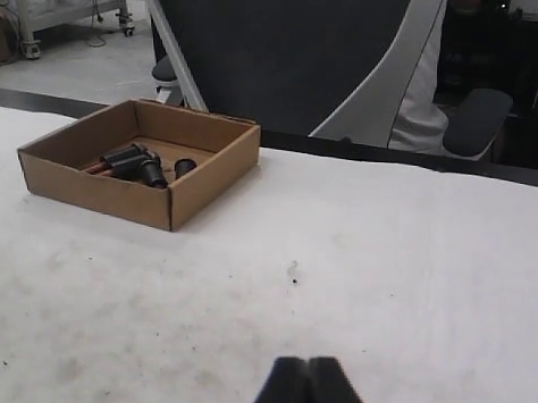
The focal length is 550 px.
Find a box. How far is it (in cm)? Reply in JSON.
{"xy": [103, 191], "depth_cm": 45.4}
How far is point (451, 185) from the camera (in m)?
0.55
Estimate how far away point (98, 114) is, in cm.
54.7
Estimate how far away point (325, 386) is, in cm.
10.0
